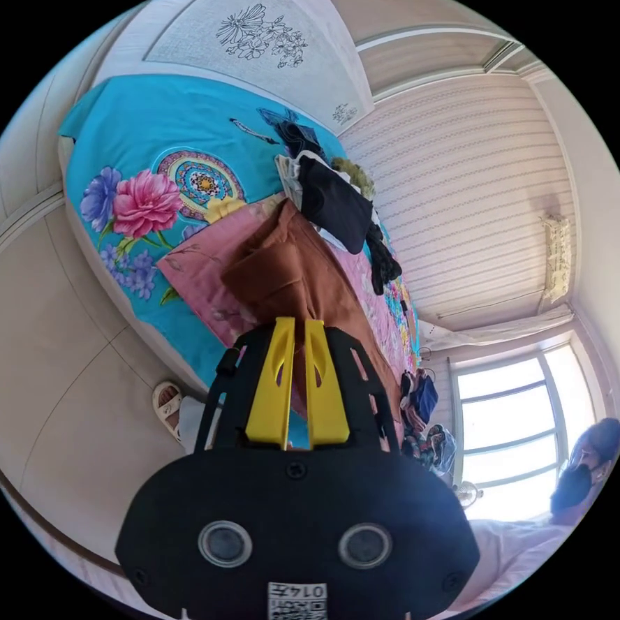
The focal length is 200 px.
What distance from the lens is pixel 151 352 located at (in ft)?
2.047

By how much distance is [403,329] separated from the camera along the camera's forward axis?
1591 millimetres

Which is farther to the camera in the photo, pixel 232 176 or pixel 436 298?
pixel 436 298

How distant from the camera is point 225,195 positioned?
369mm

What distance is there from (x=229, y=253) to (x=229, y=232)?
48mm

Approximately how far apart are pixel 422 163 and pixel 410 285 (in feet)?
4.978

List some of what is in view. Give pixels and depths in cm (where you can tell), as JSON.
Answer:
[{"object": "turquoise flowered bedspread", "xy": [149, 156]}, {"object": "window", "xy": [511, 420]}, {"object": "person", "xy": [581, 477]}, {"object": "pink flowered sheet", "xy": [196, 267], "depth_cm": 28.9}, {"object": "dark brown pants", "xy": [294, 267]}]

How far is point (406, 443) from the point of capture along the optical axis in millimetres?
982

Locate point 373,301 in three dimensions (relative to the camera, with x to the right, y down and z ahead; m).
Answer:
(0.329, -0.043, 0.993)

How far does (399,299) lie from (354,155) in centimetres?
161.8

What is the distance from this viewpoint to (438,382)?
221.7cm

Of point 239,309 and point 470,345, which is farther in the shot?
point 470,345

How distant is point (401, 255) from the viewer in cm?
226.1

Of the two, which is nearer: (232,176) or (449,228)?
(232,176)

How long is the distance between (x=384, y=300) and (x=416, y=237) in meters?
1.417

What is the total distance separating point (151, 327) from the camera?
0.283 metres

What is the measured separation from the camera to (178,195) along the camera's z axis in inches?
10.90

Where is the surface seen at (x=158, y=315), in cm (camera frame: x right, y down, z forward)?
(-25.3, 0.8, 26.9)
